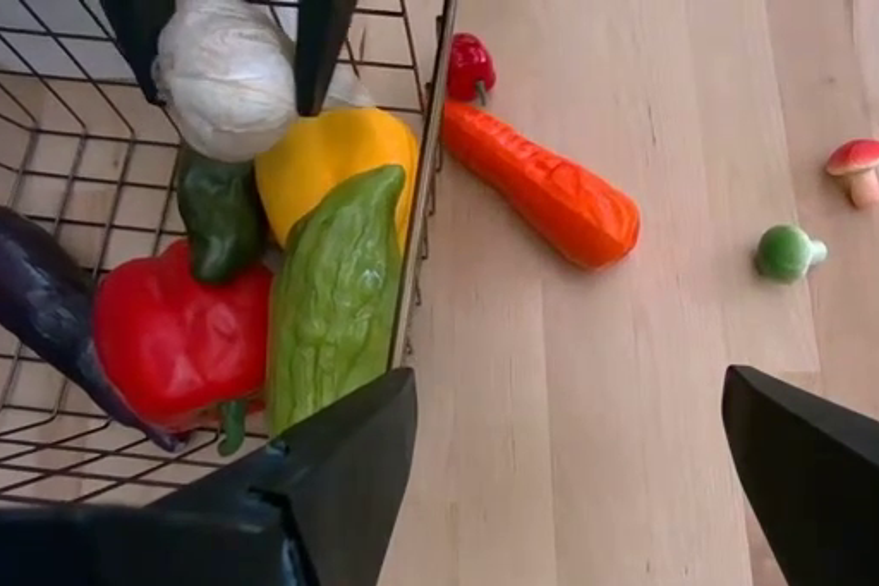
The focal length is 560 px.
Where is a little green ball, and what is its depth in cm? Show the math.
Position in the image: (788, 253)
Edge pixels: (771, 281), (804, 231)
Size in pixels = sqrt((804 - 771)**2 + (281 - 231)**2) = 60 px
Actual size ~ 2.9 cm
Depth = focal length * actual size / size in pixels = 560 * 2.9 / 60 = 27.1 cm
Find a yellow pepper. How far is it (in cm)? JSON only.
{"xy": [335, 164], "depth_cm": 23.7}
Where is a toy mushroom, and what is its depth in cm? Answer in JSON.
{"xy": [859, 167], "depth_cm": 28.7}
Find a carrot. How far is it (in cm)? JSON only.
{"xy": [539, 181], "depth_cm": 27.9}
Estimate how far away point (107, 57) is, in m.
0.292
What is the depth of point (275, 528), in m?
0.056
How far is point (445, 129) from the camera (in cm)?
30.4
